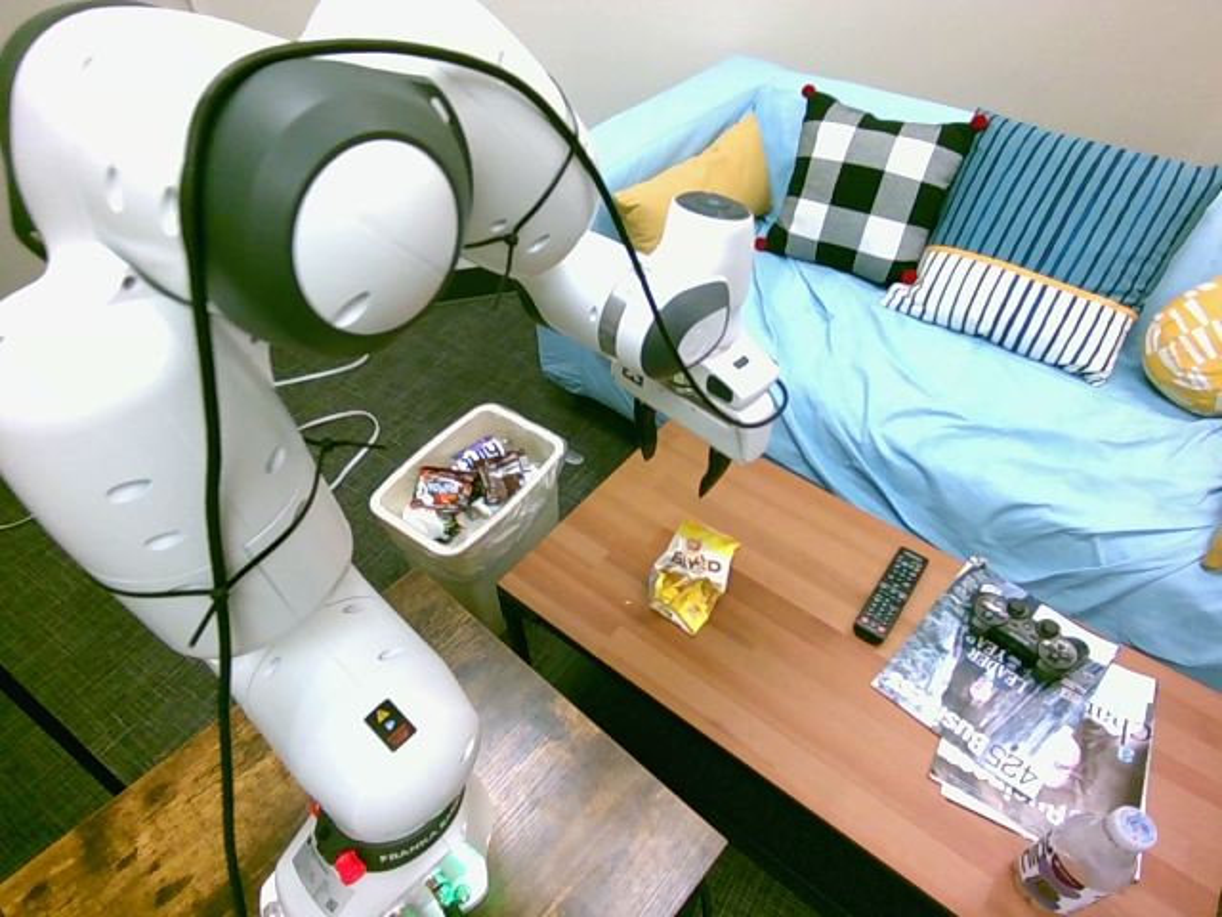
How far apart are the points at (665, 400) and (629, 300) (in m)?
0.22
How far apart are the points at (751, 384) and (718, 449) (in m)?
0.11
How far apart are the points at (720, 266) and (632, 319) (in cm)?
9.8
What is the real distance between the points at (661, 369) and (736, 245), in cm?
12.7
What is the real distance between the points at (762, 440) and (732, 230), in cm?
22.4
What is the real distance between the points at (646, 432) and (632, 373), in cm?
8.4
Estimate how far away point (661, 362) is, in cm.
62.8
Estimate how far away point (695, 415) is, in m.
0.79
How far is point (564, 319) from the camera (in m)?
0.66
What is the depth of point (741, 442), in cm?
75.7
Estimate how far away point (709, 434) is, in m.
0.79
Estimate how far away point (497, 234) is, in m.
0.41
